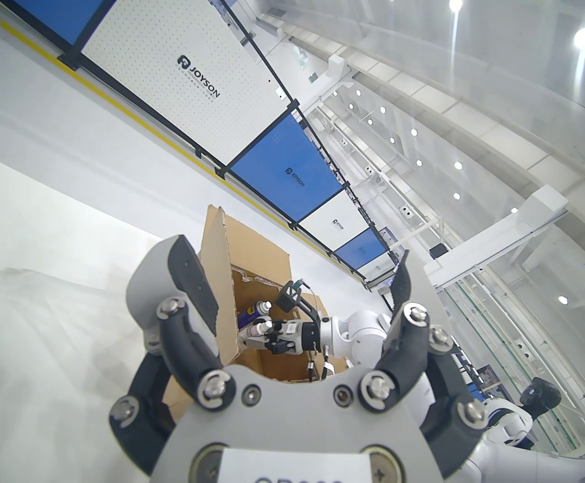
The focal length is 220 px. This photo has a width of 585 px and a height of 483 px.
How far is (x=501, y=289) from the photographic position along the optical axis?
647.4 cm

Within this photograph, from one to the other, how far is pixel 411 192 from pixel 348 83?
159.04 inches

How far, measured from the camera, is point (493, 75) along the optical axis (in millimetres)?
3791

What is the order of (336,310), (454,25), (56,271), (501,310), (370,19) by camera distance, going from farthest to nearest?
(501,310)
(370,19)
(454,25)
(336,310)
(56,271)

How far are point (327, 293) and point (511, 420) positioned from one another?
2275 millimetres

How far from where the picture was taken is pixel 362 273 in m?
5.645

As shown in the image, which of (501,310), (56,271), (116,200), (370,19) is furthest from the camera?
(501,310)

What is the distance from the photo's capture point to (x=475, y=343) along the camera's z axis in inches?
258.19

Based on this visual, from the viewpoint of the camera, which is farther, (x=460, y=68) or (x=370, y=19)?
(x=370, y=19)

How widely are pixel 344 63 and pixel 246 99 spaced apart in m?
5.802

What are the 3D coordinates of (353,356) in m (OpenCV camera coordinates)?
(0.106, 0.211, 0.400)

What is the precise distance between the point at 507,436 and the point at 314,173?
3106 mm

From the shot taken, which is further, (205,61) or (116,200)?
(205,61)

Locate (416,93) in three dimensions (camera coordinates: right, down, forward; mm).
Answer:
(3008, -3745, 5280)

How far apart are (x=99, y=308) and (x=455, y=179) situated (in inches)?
285.35

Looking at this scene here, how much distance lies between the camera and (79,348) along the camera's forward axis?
1.020 feet

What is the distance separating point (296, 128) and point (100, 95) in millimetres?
1856

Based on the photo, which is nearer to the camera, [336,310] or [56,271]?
[56,271]

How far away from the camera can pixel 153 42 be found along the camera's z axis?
1.622m

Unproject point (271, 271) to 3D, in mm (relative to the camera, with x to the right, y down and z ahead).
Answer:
(-65, 76, 585)

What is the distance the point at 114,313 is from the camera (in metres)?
0.378

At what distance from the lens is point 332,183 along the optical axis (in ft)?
11.119

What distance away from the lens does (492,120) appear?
4427mm
